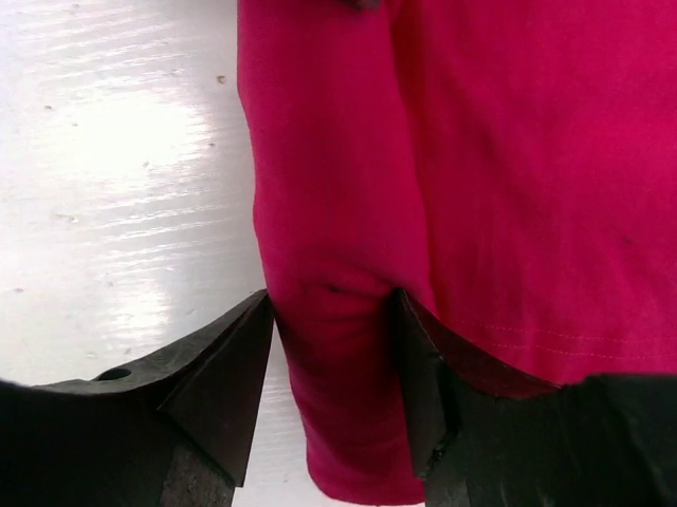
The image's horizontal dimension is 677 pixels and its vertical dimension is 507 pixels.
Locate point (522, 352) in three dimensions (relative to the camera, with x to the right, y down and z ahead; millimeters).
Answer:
(68, 39, 160)

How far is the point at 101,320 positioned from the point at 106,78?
0.089 m

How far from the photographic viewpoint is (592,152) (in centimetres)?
14.7

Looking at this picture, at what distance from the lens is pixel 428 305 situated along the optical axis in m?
0.148

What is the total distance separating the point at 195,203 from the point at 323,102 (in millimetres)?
65

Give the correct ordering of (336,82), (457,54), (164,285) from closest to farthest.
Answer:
(336,82)
(457,54)
(164,285)

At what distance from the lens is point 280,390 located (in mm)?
170

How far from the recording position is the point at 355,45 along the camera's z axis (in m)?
0.118

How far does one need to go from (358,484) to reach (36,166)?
161 millimetres

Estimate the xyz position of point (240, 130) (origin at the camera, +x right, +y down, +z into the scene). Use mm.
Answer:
(-38, -43, 148)

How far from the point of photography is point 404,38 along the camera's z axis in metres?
0.134

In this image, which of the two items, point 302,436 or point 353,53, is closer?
point 353,53

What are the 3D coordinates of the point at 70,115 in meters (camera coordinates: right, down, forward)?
(-0.097, -0.047, 0.144)

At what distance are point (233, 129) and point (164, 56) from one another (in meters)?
0.033

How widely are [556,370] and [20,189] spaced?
8.33 inches

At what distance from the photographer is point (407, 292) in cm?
13.8

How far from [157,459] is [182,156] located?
112mm

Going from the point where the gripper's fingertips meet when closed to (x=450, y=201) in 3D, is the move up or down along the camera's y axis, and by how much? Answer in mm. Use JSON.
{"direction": "up", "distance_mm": 36}

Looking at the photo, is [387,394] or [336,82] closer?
[336,82]

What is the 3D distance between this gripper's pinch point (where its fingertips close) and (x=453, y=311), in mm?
45

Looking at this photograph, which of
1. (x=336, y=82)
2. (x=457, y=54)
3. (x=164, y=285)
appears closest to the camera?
(x=336, y=82)

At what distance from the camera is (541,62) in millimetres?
140

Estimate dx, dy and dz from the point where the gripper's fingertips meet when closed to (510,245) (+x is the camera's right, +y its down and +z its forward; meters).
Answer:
(0.065, -0.021, 0.002)

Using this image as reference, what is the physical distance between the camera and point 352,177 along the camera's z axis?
0.123 metres

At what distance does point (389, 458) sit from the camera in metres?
0.144

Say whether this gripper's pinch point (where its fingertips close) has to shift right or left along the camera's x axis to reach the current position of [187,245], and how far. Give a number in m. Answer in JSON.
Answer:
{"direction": "left", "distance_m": 0.054}

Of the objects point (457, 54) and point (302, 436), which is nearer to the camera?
point (457, 54)
